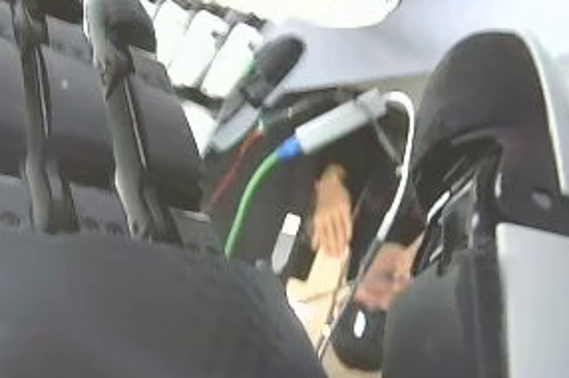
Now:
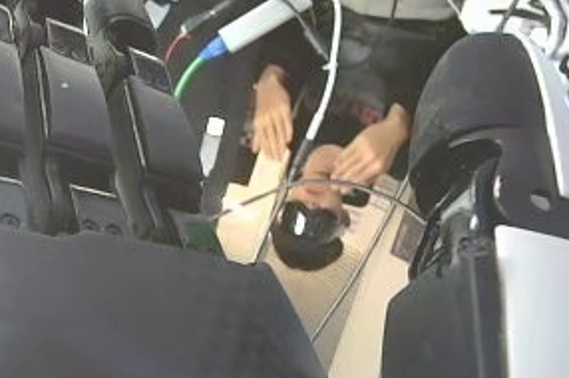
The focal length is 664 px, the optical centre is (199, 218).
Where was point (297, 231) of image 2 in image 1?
[357, 332]
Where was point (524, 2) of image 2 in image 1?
out of view
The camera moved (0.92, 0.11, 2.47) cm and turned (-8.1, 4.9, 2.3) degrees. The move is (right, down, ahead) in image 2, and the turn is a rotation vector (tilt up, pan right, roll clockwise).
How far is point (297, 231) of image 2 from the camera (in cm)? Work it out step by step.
Match in image 1: (357, 332)
Lens distortion: small
Corrected for the turn = (357, 332) rotated by (8.1, -4.9, -2.3) degrees = (299, 231)
Parallax in x = 299 - 297 = 2 px, too small to triangulate
Depth ~ 179.5 cm
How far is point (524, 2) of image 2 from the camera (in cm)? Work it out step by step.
Match in image 1: out of view, so can't triangulate
Depth ~ 99.8 cm
